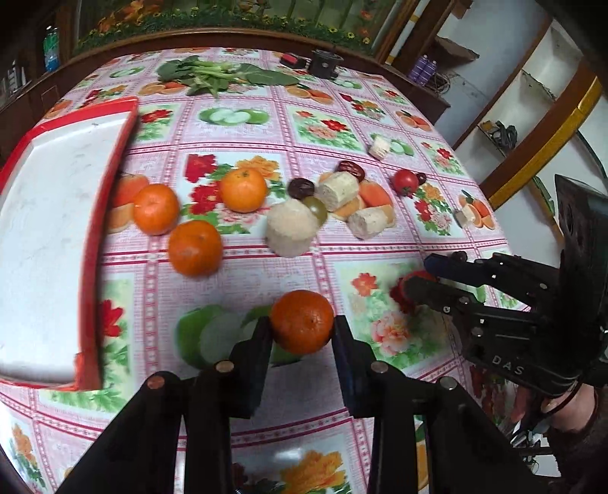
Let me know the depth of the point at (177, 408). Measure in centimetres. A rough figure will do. 6
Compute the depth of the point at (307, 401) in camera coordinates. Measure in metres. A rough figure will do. 0.13
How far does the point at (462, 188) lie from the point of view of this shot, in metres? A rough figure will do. 0.32
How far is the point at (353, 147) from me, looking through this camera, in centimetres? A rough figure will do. 27
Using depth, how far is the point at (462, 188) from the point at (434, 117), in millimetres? 1439
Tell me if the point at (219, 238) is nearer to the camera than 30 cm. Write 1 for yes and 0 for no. 1
